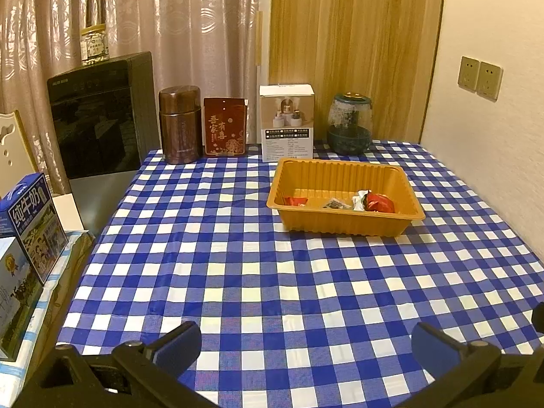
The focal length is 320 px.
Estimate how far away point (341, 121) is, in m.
0.802
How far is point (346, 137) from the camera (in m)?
0.821
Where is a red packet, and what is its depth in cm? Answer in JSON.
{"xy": [378, 202], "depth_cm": 61.4}
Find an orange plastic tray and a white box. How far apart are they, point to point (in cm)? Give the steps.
Orange plastic tray: pixel (346, 223), depth ≈ 55.3 cm
White box: pixel (286, 122), depth ≈ 74.8 cm
Offset across the image ≈ 28.8 cm
Depth offset = 74.8 - 55.3 = 19.5 cm
Distance = √(offset across the image² + depth offset²) = √(28.8² + 19.5²) = 34.8 cm
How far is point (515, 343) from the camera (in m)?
0.383
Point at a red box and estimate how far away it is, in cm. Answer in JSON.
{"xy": [225, 126], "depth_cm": 76.1}
